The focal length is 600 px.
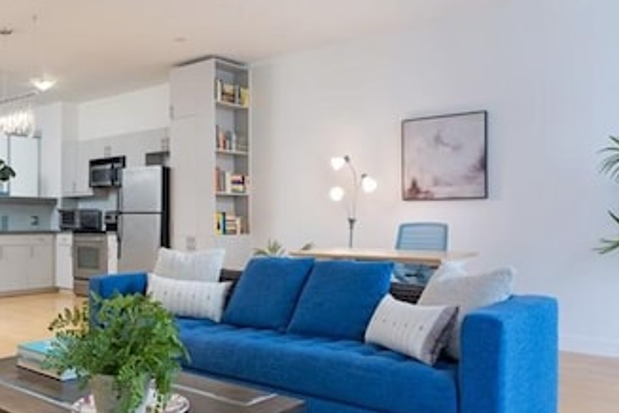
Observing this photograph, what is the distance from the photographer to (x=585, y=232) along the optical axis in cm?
492

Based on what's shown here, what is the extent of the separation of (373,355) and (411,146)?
3.30 metres

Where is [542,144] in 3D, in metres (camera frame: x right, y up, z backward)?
(1.77, 0.47, -5.10)

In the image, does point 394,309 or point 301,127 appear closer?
point 394,309

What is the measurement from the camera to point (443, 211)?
18.0 feet

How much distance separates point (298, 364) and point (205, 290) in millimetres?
1035

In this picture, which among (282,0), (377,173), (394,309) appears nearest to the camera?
(394,309)

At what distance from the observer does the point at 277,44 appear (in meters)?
5.98

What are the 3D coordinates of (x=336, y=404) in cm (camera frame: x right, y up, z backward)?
(10, -82, -252)

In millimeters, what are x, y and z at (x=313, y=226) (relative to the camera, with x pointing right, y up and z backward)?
(10, -204, -6135)

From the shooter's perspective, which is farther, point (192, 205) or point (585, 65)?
point (192, 205)

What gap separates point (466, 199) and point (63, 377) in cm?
397

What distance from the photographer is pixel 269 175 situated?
643cm

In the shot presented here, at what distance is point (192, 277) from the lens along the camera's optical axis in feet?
11.9

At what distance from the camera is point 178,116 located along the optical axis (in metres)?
6.41

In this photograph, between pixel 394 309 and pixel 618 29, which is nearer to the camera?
pixel 394 309

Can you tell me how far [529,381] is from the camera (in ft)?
8.02

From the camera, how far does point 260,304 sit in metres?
3.31

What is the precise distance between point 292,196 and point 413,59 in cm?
173

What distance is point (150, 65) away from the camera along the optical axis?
6.51 meters

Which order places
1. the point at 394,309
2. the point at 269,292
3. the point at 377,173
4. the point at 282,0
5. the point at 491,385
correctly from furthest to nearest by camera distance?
the point at 377,173, the point at 282,0, the point at 269,292, the point at 394,309, the point at 491,385

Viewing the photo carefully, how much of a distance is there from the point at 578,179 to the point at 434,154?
111 cm

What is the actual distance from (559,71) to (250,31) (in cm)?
252
